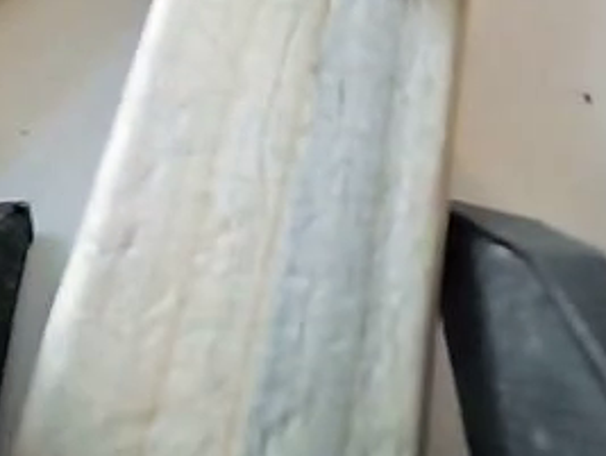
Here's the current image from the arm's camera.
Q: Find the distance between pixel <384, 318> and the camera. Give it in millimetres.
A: 73
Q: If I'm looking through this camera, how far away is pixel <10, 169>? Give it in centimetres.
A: 9.8
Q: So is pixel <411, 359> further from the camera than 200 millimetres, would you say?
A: no
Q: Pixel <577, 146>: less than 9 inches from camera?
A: yes
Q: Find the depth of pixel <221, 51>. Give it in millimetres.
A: 82
